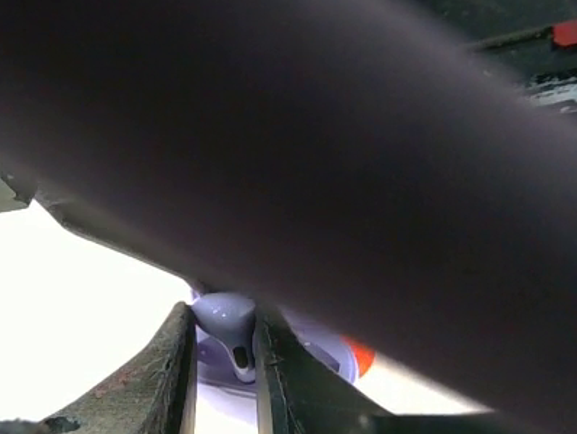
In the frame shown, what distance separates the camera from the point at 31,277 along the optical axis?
0.922 ft

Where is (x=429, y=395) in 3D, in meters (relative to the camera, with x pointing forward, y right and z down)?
(0.315, 0.077, 0.098)

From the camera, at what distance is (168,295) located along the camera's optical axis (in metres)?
0.29

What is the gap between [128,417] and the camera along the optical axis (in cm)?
7.2

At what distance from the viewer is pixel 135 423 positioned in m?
0.07

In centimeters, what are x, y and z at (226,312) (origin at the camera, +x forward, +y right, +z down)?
(13.8, -1.5, 2.4)

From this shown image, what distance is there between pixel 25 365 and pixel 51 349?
0.01 m

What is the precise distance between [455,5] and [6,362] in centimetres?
28.1

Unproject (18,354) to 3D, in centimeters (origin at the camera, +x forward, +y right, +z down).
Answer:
(27.1, -13.5, 6.9)

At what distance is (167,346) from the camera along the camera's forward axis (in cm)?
10.5

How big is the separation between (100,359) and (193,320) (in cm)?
17.5

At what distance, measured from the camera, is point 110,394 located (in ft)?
0.27

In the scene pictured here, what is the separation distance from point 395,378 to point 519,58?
272mm

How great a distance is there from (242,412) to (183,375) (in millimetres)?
90

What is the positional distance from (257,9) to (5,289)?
0.27m

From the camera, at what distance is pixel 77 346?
0.28 metres

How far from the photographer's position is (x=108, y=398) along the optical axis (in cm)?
8.0

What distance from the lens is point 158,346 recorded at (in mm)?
106
